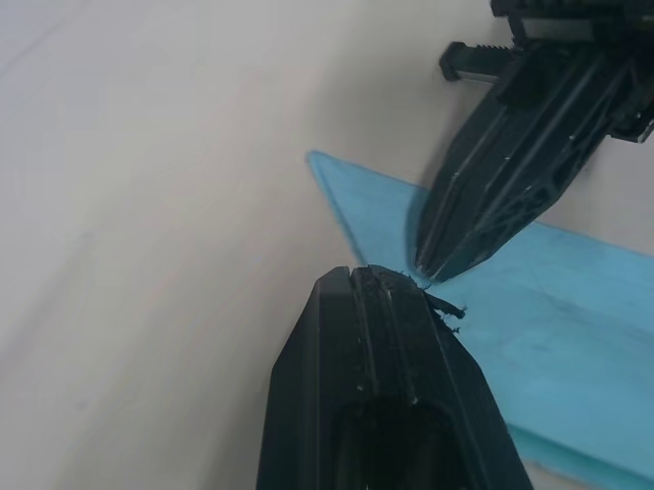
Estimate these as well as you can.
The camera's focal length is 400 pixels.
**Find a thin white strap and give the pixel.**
no thin white strap in view

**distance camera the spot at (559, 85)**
95 mm

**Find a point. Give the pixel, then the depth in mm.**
(572, 337), 99 mm

